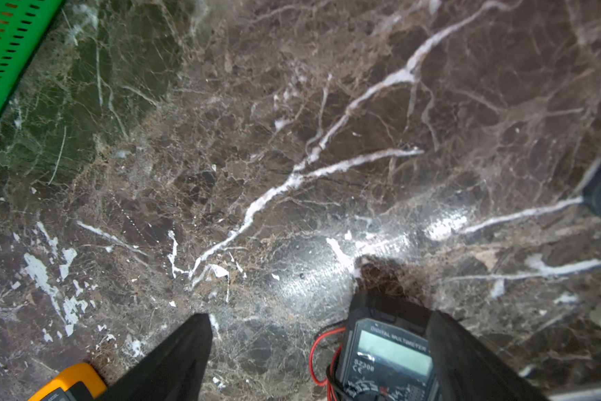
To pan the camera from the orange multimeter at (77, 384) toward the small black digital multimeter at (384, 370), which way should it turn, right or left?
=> right
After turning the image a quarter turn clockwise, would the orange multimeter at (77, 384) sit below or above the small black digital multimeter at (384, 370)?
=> above
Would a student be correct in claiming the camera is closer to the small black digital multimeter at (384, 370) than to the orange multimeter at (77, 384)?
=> yes
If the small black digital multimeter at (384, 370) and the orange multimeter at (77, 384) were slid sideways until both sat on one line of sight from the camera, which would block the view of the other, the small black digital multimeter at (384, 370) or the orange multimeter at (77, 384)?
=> the small black digital multimeter
